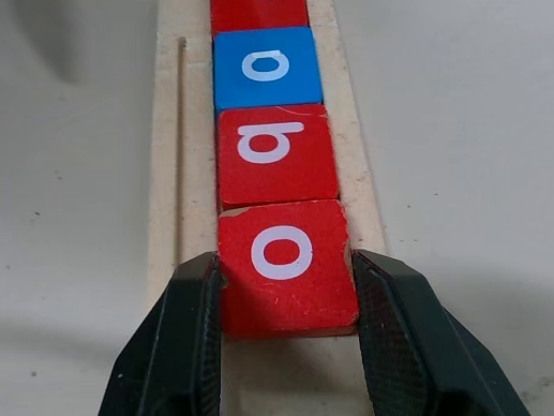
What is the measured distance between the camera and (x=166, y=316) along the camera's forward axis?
0.068 meters

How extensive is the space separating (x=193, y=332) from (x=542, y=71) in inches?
5.33

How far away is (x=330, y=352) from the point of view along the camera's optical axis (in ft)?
0.322

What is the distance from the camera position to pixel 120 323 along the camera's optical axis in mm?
103

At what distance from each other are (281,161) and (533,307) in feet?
0.231

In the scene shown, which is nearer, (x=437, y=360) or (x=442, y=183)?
(x=437, y=360)

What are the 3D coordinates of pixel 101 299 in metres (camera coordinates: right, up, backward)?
(-0.045, -0.024, -0.106)

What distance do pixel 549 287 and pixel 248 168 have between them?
3.13 inches

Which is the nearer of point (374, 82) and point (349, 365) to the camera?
point (349, 365)

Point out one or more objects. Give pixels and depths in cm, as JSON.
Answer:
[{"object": "wooden tray", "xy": [175, 123], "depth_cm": 12.4}]

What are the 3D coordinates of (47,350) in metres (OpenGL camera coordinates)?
(-0.057, -0.035, -0.100)

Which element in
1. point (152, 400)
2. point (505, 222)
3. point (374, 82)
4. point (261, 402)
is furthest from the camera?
point (374, 82)

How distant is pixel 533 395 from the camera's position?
0.316ft

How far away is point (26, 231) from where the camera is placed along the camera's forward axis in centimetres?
11.5

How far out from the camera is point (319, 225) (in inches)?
3.80

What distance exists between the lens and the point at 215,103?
0.122 metres

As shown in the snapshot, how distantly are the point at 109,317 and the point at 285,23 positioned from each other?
101 millimetres

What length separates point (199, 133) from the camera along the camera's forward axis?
12.2 cm
